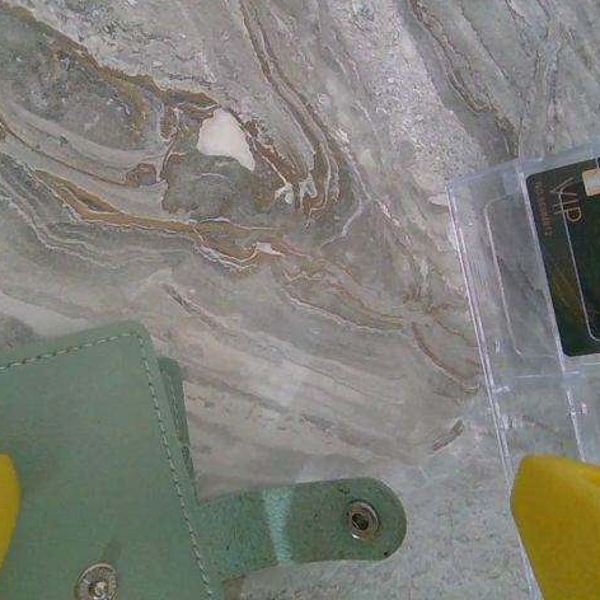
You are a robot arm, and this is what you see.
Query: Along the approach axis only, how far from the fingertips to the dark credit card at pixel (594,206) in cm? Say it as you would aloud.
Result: fourteen centimetres
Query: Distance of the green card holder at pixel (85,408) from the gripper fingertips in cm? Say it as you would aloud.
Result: four centimetres
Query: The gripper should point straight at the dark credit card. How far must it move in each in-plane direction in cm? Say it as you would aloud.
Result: fourteen centimetres to the right and two centimetres up
